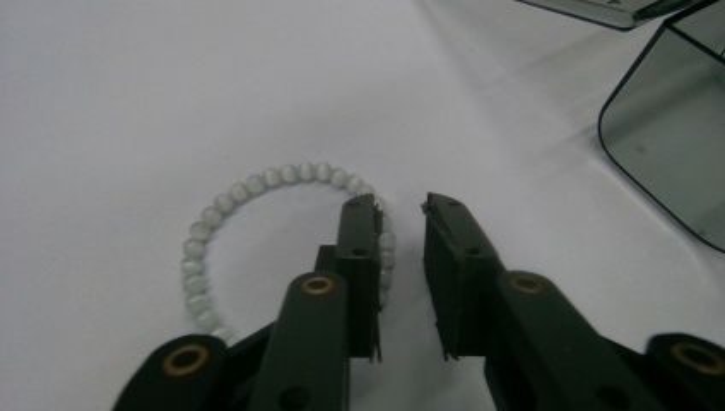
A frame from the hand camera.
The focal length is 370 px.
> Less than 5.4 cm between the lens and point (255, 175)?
Nope.
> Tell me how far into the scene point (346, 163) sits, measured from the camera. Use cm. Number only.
12.9
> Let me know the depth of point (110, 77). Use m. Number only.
0.153
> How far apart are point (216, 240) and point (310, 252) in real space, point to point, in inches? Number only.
1.2
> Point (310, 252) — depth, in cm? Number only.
11.4
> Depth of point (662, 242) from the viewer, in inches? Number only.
4.4
